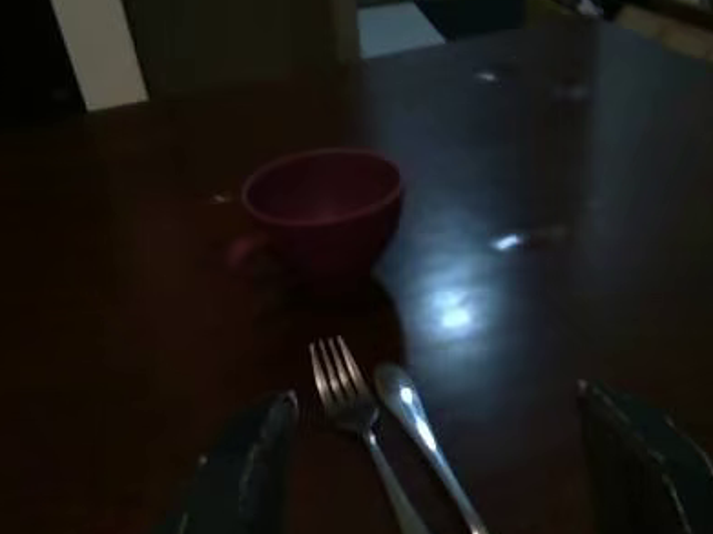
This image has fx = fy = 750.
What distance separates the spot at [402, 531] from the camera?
10.8 inches
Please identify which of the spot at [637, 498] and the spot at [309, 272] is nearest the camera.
the spot at [637, 498]
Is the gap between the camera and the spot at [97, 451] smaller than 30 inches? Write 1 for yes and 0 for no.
1
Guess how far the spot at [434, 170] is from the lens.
21.6 inches
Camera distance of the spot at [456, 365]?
14.2 inches
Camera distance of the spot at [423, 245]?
18.1 inches
